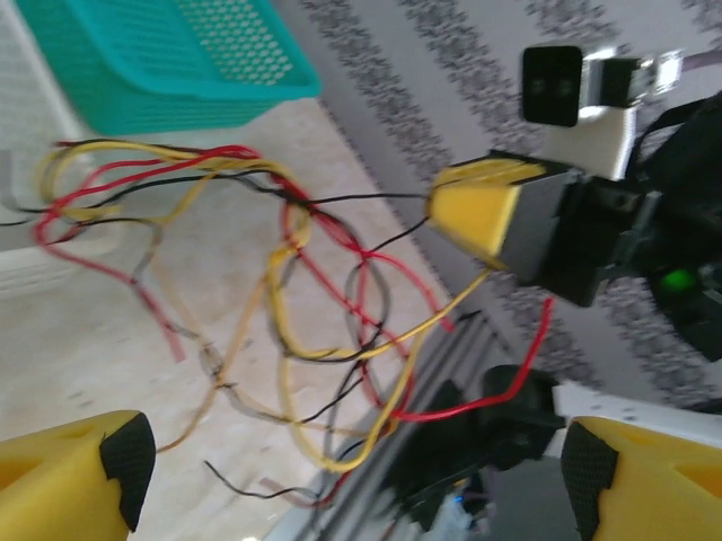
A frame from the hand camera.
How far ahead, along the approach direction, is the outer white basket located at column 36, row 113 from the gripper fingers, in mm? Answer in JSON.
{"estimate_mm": 238}
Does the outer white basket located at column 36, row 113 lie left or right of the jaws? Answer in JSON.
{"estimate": "left"}
